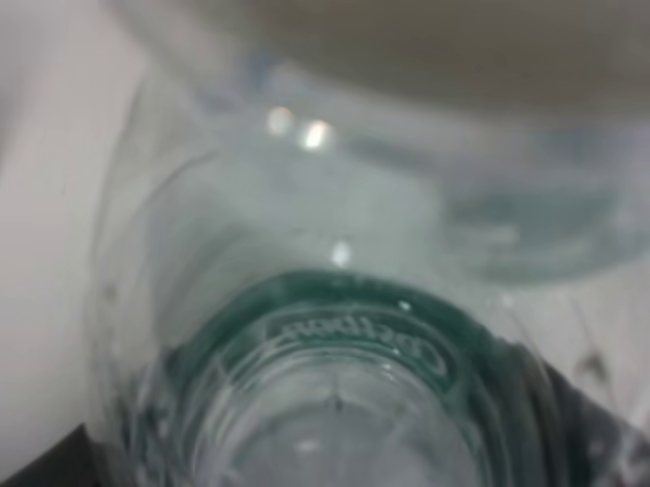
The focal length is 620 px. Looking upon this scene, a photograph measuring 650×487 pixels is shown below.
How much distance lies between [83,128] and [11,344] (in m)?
0.120

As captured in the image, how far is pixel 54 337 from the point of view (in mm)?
240

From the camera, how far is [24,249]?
0.859 ft

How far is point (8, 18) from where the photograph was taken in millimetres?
339

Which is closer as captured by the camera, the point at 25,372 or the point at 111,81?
the point at 25,372

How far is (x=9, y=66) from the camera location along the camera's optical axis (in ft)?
1.050

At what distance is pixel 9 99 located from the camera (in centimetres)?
30.8

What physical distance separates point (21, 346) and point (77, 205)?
72 millimetres

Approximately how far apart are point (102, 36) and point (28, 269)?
0.513ft

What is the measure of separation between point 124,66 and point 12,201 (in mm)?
106

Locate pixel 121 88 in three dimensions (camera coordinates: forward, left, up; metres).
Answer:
(0.330, 0.109, 0.082)

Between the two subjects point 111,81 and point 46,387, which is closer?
point 46,387

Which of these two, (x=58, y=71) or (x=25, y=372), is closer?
(x=25, y=372)

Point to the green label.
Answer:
(345, 320)

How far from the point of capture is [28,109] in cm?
30.7

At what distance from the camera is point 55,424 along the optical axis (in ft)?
0.722

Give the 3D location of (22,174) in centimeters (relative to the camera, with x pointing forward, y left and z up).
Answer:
(28.4, 13.8, 3.2)

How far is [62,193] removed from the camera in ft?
0.928
